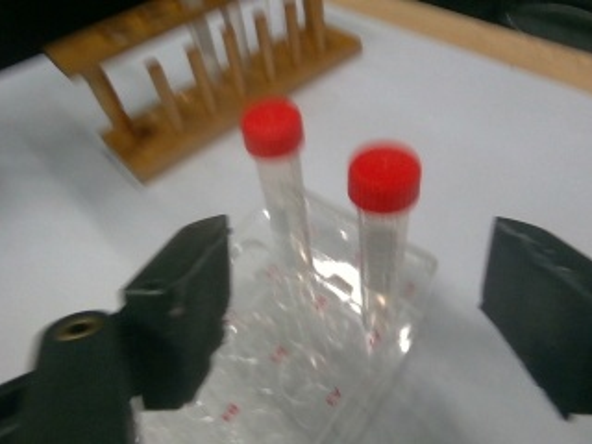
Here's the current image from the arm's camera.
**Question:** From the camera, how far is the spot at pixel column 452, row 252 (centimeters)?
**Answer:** 23.7 centimeters

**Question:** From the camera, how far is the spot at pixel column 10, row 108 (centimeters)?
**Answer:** 39.5 centimeters

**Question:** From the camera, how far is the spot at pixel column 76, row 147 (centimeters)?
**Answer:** 34.5 centimeters

